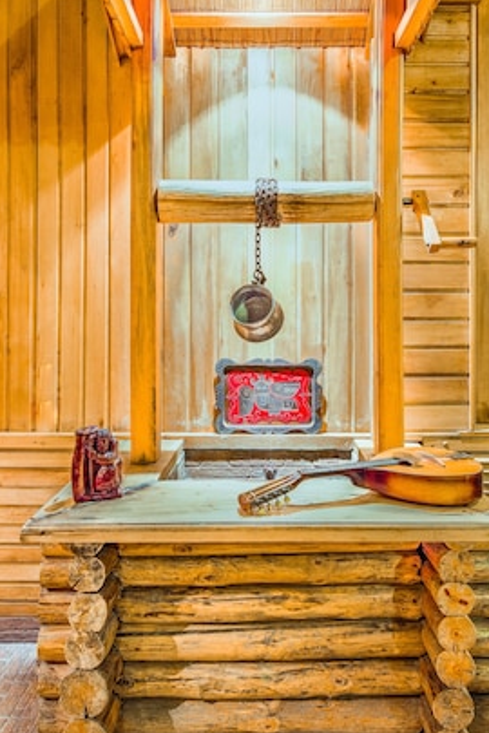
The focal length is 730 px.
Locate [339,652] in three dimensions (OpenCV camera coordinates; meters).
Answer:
(0.40, 1.19, 3.06)

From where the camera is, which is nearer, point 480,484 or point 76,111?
point 480,484

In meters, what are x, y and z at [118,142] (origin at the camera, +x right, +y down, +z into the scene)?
(-0.80, -1.42, 4.61)

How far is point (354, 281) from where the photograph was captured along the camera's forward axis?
15.4 ft

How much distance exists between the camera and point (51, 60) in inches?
180

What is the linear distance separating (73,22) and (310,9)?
1.51m

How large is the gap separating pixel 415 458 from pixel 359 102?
2.59 m

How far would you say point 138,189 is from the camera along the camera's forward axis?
143 inches

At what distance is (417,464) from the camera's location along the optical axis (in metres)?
3.07

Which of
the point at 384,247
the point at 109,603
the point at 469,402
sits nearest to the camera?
the point at 109,603

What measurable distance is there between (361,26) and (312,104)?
57 centimetres

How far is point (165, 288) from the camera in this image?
475 cm

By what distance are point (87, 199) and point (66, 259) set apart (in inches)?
15.9

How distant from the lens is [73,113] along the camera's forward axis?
4604 millimetres

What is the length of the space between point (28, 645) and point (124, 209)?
2.84m

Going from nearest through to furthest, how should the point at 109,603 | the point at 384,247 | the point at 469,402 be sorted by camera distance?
the point at 109,603, the point at 384,247, the point at 469,402

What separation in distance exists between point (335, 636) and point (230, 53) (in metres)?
3.53

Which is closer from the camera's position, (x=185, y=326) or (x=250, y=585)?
(x=250, y=585)

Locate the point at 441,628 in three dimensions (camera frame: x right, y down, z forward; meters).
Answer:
(0.75, 1.00, 2.79)

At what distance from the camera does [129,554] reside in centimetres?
312

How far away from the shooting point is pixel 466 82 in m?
4.43

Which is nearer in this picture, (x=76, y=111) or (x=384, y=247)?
(x=384, y=247)

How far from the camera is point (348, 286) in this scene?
4709 mm
